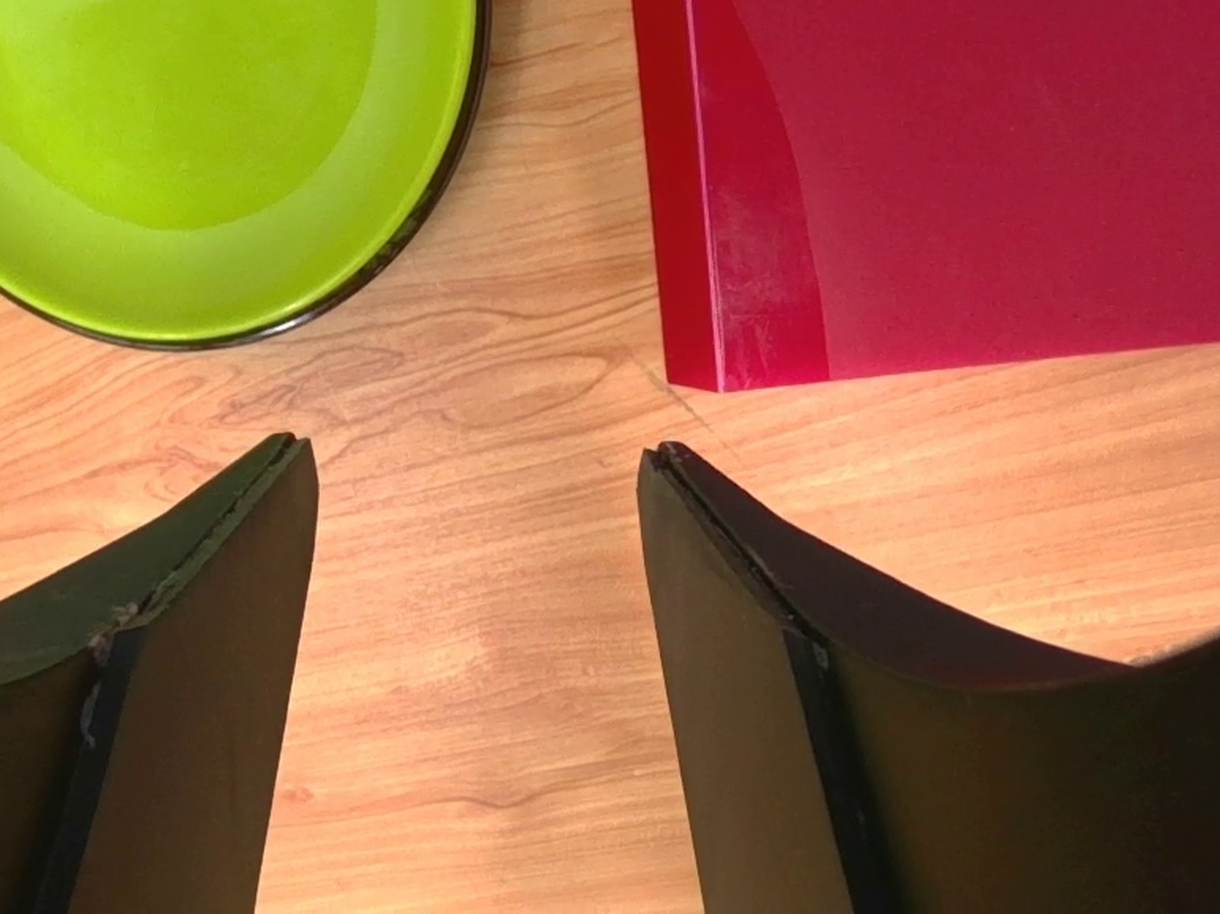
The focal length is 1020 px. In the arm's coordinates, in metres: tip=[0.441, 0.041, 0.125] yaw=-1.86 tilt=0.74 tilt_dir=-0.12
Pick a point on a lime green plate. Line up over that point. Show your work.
Lime green plate: at (165, 51)
Spot straight below the gripper: (543, 343)
Gap right in the picture ≈ -0.091 m
Gap up in the picture ≈ 0.072 m
Picture right, in the arm's axes = (cos(yaw), sin(yaw)) = (cos(-1.86), sin(-1.86)) = (-0.285, -0.958)
Picture up, in the arm's axes = (-sin(yaw), cos(yaw)) = (0.958, -0.285)
Move = gap right × picture right + gap up × picture up = -0.091 × (-0.285, -0.958) + 0.072 × (0.958, -0.285) = (0.095, 0.067) m
Target = tip + move = (0.441, 0.041) + (0.095, 0.067) = (0.536, 0.108) m
Distance to move = √(0.095² + 0.067²) = 0.116 m
Lined up before moving (within 0.02 m)? 0.116 ≥ 0.02, so no
